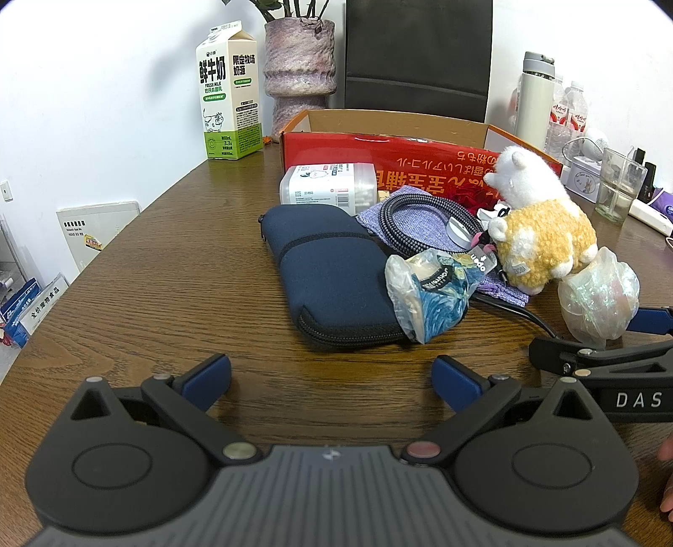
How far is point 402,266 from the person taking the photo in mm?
152

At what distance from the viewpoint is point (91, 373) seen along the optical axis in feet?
0.470

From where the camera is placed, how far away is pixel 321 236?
195 millimetres

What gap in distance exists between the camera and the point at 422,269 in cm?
17.5

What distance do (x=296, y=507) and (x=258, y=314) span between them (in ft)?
0.501

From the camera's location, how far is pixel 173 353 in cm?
16.2

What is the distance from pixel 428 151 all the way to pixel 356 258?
172 mm

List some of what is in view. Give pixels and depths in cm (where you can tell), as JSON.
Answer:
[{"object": "braided USB cable", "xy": [421, 219]}, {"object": "black chair", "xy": [417, 55], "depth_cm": 41.7}, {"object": "vase", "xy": [299, 72], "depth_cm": 43.6}, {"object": "red cardboard box", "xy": [421, 160], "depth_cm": 28.9}, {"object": "clear bag", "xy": [429, 295]}, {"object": "iridescent gauze ball", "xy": [600, 299], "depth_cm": 13.9}]

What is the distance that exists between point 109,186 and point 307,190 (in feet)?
2.641

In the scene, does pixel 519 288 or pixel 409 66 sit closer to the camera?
pixel 519 288

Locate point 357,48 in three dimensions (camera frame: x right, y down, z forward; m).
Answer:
(0.039, -0.386, 0.417)

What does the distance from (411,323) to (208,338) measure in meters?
0.114

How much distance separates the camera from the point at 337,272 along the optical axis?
0.169 meters

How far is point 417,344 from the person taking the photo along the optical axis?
0.171m

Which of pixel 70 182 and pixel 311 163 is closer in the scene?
pixel 311 163

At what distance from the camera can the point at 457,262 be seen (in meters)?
0.184

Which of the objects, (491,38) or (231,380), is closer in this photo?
(231,380)

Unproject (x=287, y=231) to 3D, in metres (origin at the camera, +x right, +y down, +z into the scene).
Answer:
(-0.030, -0.032, 0.203)
